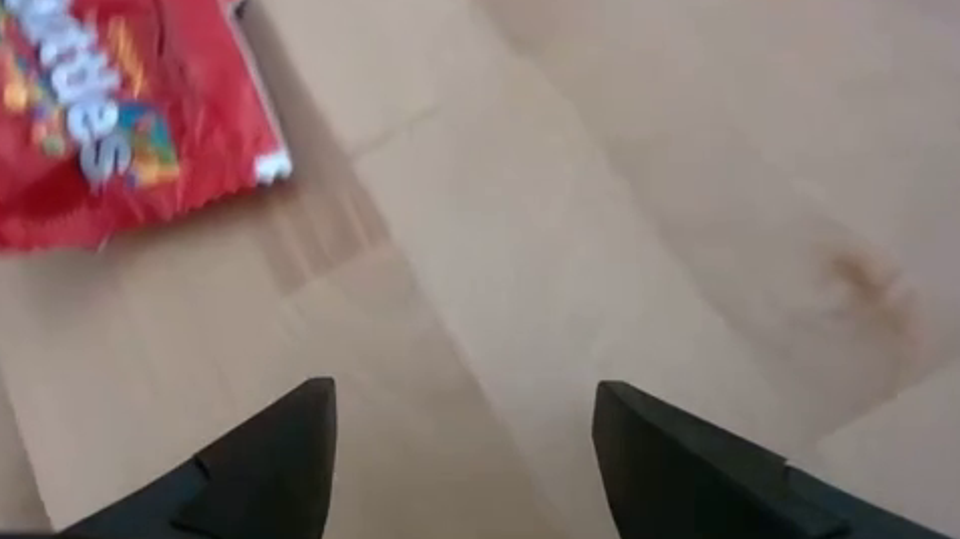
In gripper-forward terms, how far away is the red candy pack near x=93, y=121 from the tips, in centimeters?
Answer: The red candy pack near x=93, y=121 is 4.5 centimeters ahead.
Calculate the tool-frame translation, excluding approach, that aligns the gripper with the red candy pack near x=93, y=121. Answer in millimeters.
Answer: It's 78 millimeters to the left and 41 millimeters up in the gripper's frame.
